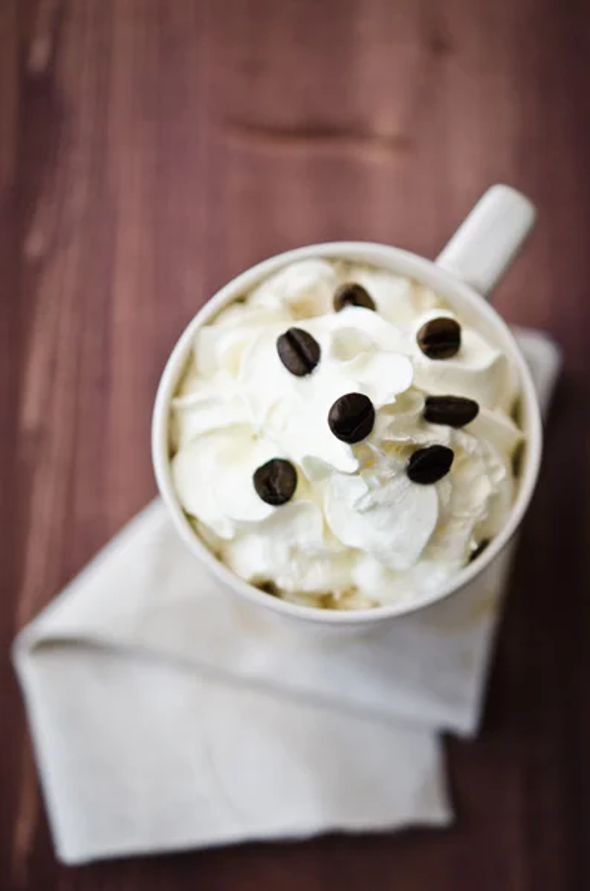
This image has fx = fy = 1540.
The white cloth napkin located at column 241, row 701 has a depth from the camera of 39.5 centimetres.
The mug handle sits 33.8 centimetres from the camera.
The coffee bean located at column 451, row 410 appears at a camera distance of 31.3 centimetres.
The distance from the camera to the cup of coffee is 30.0 centimetres.
